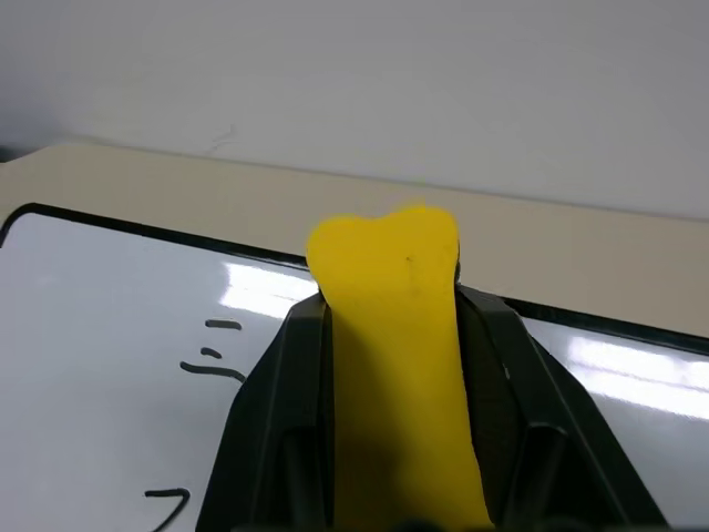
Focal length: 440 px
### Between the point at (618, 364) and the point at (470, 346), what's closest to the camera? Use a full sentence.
Of the point at (618, 364) and the point at (470, 346), the lower depth value goes to the point at (470, 346).

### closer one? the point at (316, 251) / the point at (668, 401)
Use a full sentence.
Measured from the camera, the closer of the point at (316, 251) and the point at (668, 401) is the point at (316, 251).

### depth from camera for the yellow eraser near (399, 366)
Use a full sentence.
In camera coordinates, the yellow eraser near (399, 366) has a depth of 3.4 inches.

